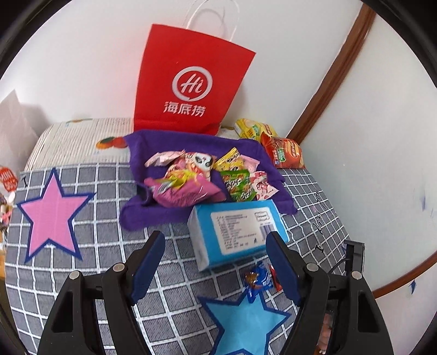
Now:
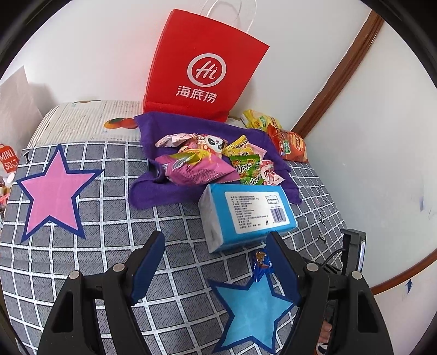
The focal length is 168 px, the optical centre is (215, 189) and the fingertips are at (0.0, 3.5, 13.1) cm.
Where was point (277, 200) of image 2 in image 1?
[267, 216]
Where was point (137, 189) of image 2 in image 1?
[127, 212]
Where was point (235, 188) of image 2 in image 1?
[222, 208]
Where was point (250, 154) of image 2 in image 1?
[240, 169]
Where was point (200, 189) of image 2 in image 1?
[187, 210]
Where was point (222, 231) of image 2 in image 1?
[207, 253]
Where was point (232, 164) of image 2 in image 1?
[221, 180]
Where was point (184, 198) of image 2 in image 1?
[173, 219]
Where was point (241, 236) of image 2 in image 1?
[228, 256]
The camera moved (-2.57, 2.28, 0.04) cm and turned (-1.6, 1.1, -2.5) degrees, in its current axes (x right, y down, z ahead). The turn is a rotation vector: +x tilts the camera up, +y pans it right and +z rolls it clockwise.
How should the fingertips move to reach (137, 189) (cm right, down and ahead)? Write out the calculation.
In image 1: (127, 212)
Lens distortion: too large to triangulate
Depth by eye ≈ 21.9 cm
Right of the camera ≈ -11.1 cm
Down from the camera ≈ 0.1 cm
From the fingertips = (right, down, depth) - fingertips = (-11.1, 0.1, 21.9) - (0.0, 3.5, 13.1) = (-11.1, -3.4, 8.8) cm
If I closed now, would that point be between the fingertips? no
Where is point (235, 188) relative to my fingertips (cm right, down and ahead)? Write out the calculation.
In image 1: (222, 208)
Lens distortion: small
With the camera's turn undone = (222, 208) rotated by (1.6, -1.1, 2.5) degrees = (218, 203)
Shift in x = 218 - 235 = -17 px
Pixels from centre = 218 - 215 = 3 px
Depth = (focal length * move right - pixels from centre * move ahead) / shift = (168 * (-2.57) - 3 * 0.04) / (-17) = (-431.76 - 0.12) / (-17) = -431.88 / (-17) = 25.4 cm
Right of the camera = (x - centre x) * depth / focal length = (235 - 215) * 25.4 / 168 = 3.0 cm
Down from the camera = (y - centre y) * depth / focal length = (188 - 189) * 25.4 / 168 = -0.2 cm
From the fingertips = (right, down, depth) - fingertips = (3.0, -0.2, 25.4) - (0.0, 3.5, 13.1) = (3.0, -3.7, 12.3) cm
If I closed now, would that point be between the fingertips? no
